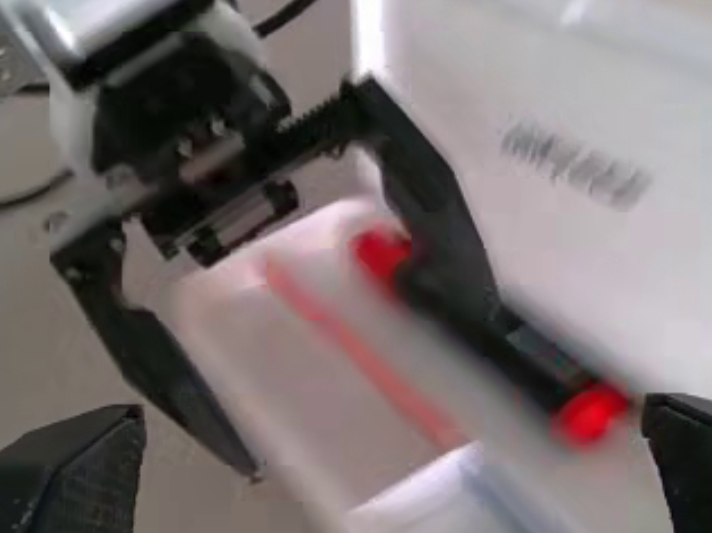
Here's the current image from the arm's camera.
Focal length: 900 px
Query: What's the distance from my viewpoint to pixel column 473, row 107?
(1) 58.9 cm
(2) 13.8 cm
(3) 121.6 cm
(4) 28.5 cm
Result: 4
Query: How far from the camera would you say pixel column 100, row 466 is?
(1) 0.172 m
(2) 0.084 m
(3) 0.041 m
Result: 2
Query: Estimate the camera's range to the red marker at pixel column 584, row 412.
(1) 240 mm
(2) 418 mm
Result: 1
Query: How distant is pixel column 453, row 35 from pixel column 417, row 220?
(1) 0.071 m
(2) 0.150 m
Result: 1
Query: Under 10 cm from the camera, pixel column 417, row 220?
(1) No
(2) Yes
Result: 1
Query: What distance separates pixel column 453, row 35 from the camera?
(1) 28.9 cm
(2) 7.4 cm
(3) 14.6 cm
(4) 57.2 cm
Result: 1
